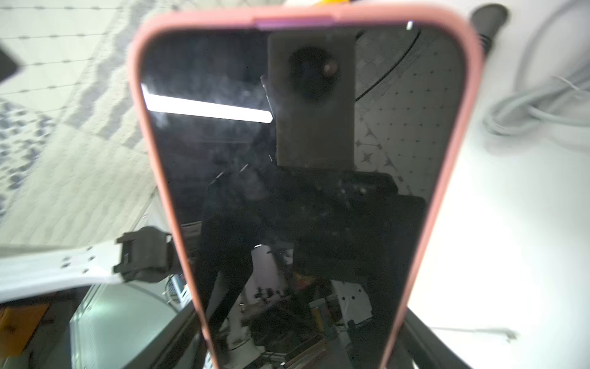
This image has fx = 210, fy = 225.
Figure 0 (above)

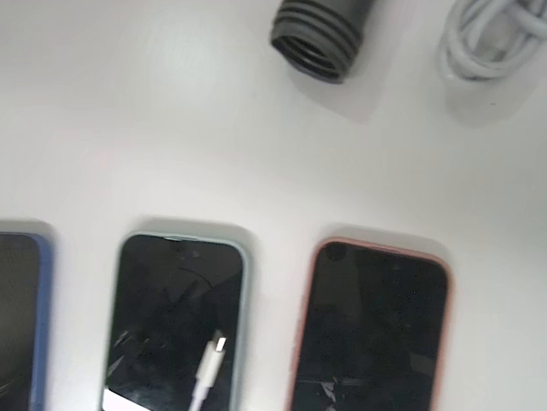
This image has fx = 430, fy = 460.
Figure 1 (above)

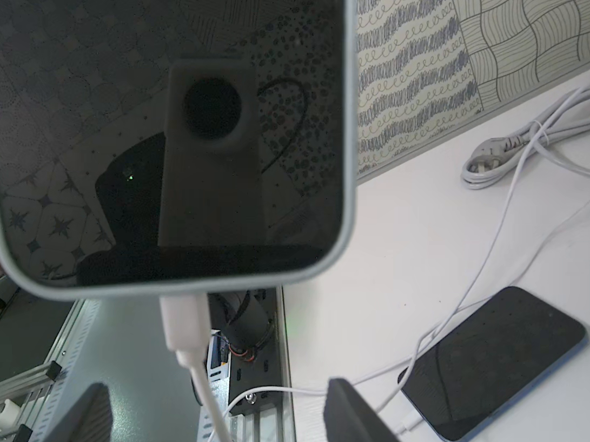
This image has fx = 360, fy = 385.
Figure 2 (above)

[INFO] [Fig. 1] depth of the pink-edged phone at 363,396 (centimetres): 21.7
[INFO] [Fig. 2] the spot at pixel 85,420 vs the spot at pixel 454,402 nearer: spot at pixel 85,420
